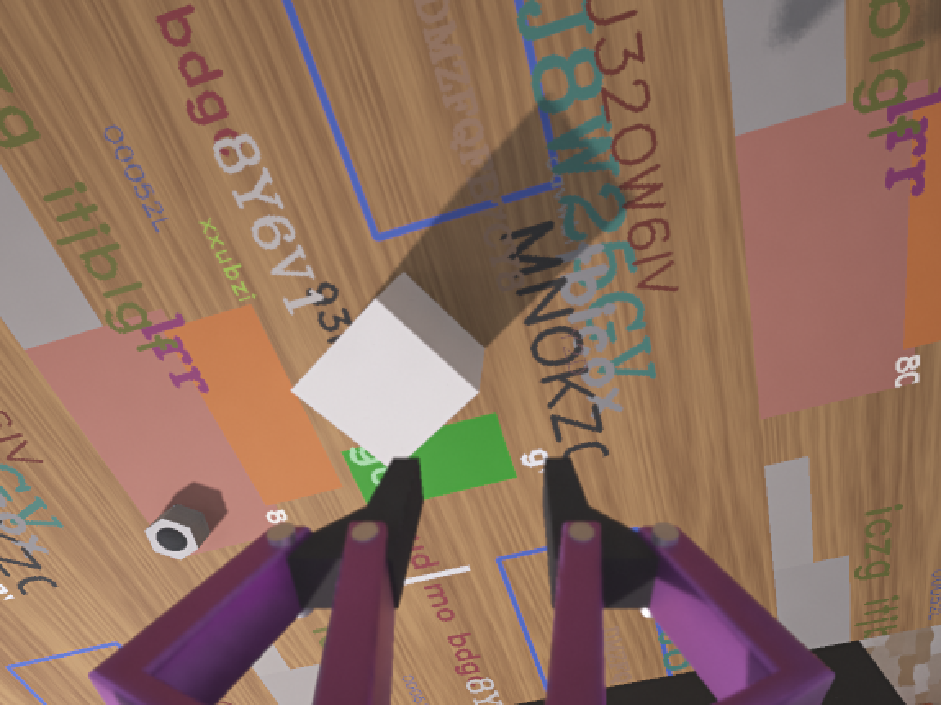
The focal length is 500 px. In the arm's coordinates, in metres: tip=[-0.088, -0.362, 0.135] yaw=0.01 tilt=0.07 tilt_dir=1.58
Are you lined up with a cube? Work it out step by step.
Cube: at (395, 373)
Where the gripper would land: (493, 362)
Gap right in the image ≈ -0.028 m
Gap up in the image ≈ 0.011 m (measured parallel to the ground, though from here the point appears below the landing spot)
Image right, in the arm's axes = (cos(yaw), sin(yaw)) = (cos(0.01), sin(0.01)) = (1.000, 0.010)
Image up, in the arm's axes = (-sin(yaw), cos(yaw)) = (-0.010, 1.000)
Move = gap right × image right + gap up × image up = -0.028 × (1.000, 0.010) + 0.011 × (-0.010, 1.000) = (-0.028, 0.011) m
Goal = tip + move = (-0.088, -0.362) + (-0.028, 0.011) = (-0.116, -0.351) m
Distance to move = √((-0.028)² + 0.011²) = 0.030 m
Lined up (within 0.02 m)? 0.030 ≥ 0.02, so no
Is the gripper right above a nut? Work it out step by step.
Nut: at (175, 540)
Where the gripper would land: (493, 362)
Gap right in the image ≈ -0.140 m
Gap up in the image ≈ -0.082 m
Image right, in the arm's axes = (cos(yaw), sin(yaw)) = (cos(0.01), sin(0.01)) = (1.000, 0.010)
Image up, in the arm's axes = (-sin(yaw), cos(yaw)) = (-0.010, 1.000)
Move = gap right × image right + gap up × image up = -0.140 × (1.000, 0.010) + (-0.082) × (-0.010, 1.000) = (-0.139, -0.083) m
Goal = tip + move = (-0.088, -0.362) + (-0.139, -0.083) = (-0.227, -0.445) m
Distance to move = √((-0.139)² + (-0.083)²) = 0.162 m
Lined up (within 0.02 m)? 0.162 ≥ 0.02, so no
